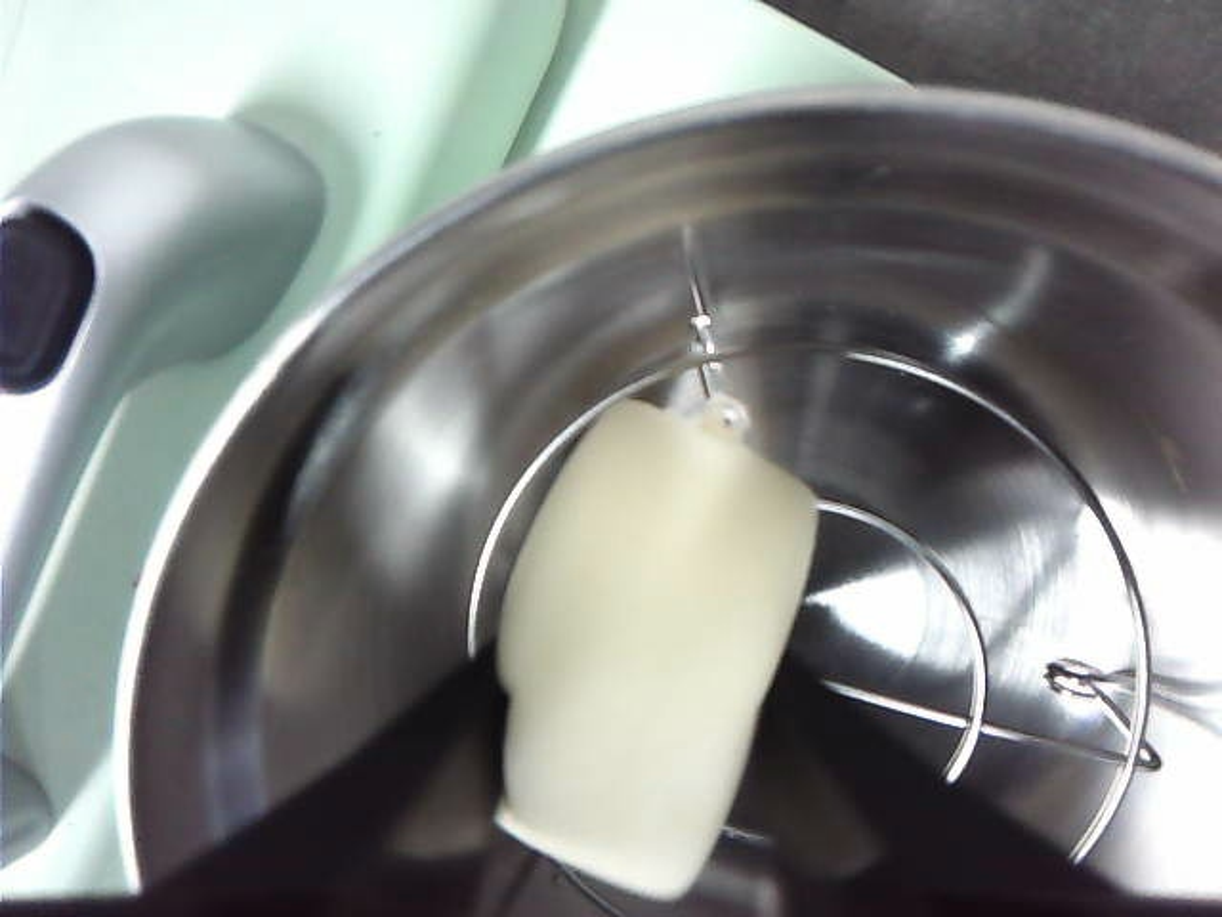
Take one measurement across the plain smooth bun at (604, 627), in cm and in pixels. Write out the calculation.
Real size ≈ 3.2 cm
Edge pixels: (504, 593), (769, 684)
Size in pixels = √((769 − 504)² + (684 − 593)²) = 280 px
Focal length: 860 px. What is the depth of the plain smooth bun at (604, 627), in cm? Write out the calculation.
Distance = focal length × real size ÷ size in pixels = 860 × 3.2 ÷ 280 = 9.8 cm
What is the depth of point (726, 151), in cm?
8.7
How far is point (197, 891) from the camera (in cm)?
6.7
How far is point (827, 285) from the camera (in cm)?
12.4
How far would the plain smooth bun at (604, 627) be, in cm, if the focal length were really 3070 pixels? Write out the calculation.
Distance = focal length × real size ÷ size in pixels = 3070 × 3.2 ÷ 280 = 35.1 cm
